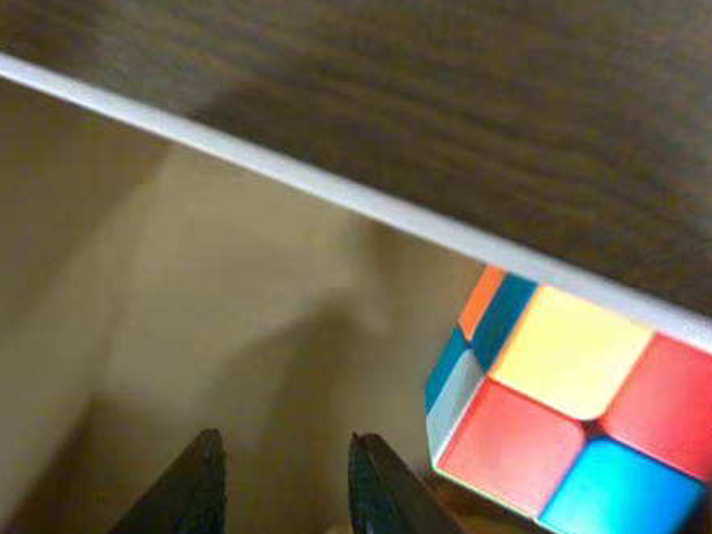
Q1. From this vantage point, how far off is the point at <276, 97>?
A1. In camera coordinates, the point at <276, 97> has a depth of 6.4 inches.

Q2. Tell me the distance from the camera to the point at <32, 133>.
A2. The range from the camera to the point at <32, 133> is 4.0 inches.

Q3. Identify the one closer to the camera: the point at <218, 478> or the multicolour cube at pixel <586, 412>.
A3. Comparing the point at <218, 478> and the multicolour cube at pixel <586, 412>, the smaller distance from the camera belongs to the point at <218, 478>.

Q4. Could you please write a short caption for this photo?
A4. A colourful puzzle cube sits near a robot gripper beneath a dark wooden edge.

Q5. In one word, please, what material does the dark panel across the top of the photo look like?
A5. Wood

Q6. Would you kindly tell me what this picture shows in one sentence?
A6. The picture shows a close-up of a multicoloured puzzle cube on the right, partly hidden by a dark wood-grain panel with a pale edge, with two black gripper fingertips at the bottom and a blurry beige background.

